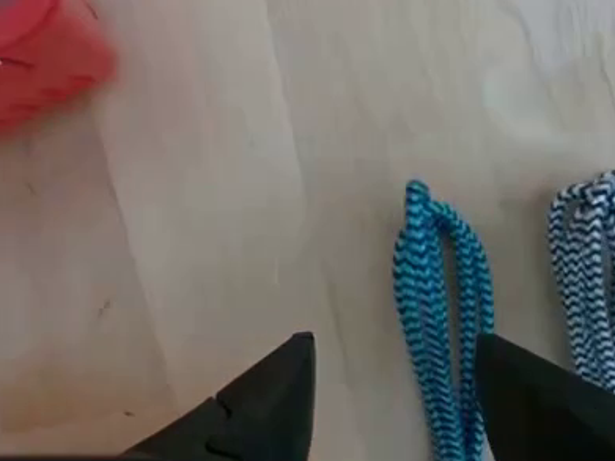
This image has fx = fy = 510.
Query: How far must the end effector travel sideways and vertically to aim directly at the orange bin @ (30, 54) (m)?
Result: left by 0.064 and up by 0.059
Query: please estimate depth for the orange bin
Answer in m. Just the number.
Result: 0.087
